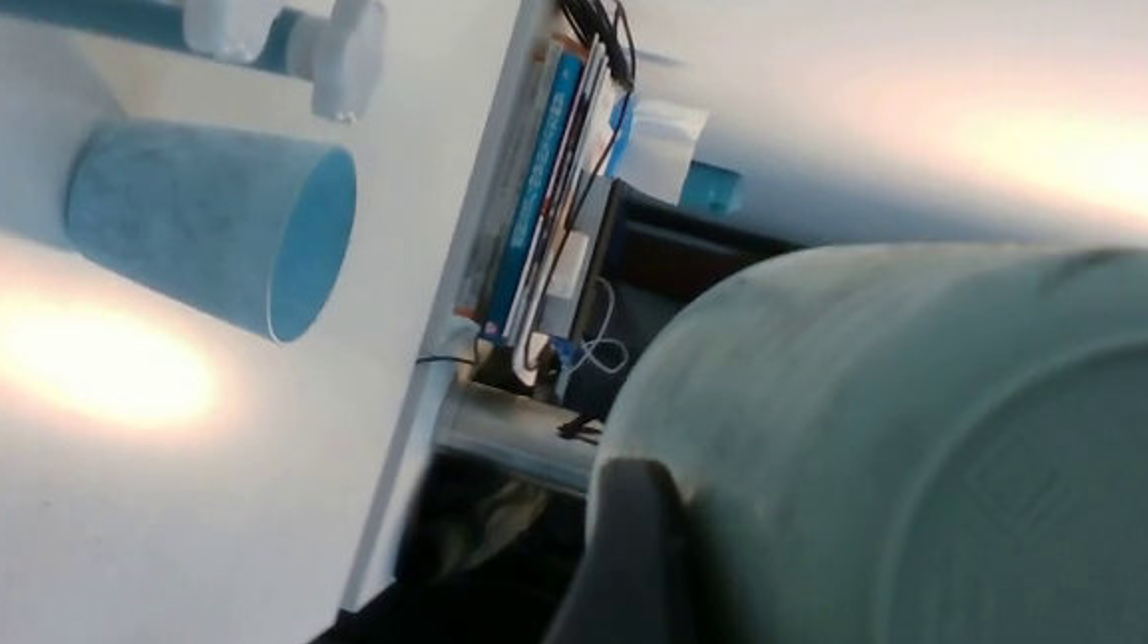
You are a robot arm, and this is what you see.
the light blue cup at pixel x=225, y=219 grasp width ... 46 millimetres
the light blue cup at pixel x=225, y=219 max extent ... 74 millimetres
